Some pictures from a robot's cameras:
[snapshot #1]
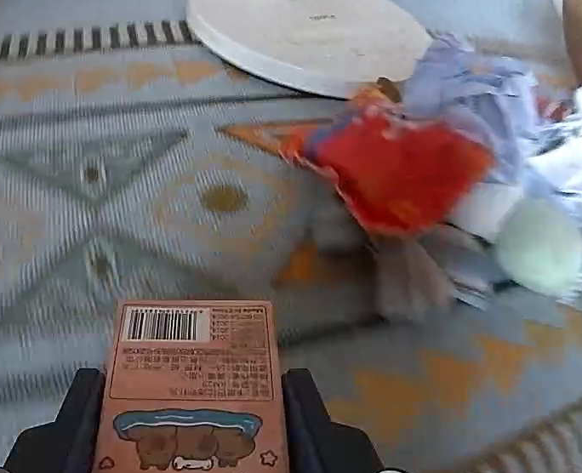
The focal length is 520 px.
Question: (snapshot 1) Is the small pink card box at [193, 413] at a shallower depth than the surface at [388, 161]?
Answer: Yes.

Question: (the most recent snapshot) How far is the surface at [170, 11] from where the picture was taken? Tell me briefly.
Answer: 293 millimeters.

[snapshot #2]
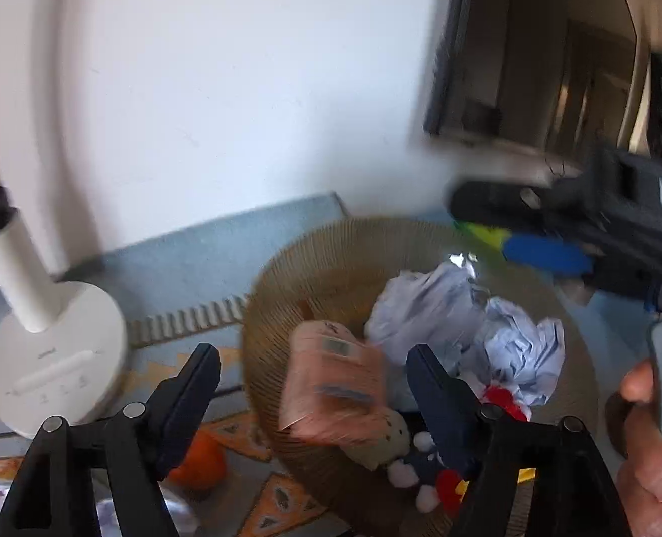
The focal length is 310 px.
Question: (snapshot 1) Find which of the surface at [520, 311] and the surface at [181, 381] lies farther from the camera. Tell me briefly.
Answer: The surface at [520, 311], I'd say.

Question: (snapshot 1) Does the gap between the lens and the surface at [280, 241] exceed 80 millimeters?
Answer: Yes.

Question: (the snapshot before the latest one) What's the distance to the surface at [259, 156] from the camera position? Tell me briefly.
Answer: Depth: 220 millimeters.

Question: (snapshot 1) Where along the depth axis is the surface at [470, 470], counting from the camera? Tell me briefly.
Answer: Roughly 148 millimeters from the viewpoint.

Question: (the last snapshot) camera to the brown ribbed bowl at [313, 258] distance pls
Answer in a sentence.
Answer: It's 235 millimeters away.

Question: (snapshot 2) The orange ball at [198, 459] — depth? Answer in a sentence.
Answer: It's about 137 millimeters away.

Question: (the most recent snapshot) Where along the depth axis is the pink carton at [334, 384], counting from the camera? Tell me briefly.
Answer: About 162 millimeters from the camera.

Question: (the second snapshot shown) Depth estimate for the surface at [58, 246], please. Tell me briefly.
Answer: Somewhere near 203 millimeters.

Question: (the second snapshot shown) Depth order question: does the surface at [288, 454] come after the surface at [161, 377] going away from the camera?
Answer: No.

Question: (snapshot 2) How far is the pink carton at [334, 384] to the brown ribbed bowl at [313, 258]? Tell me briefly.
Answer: ~103 millimeters

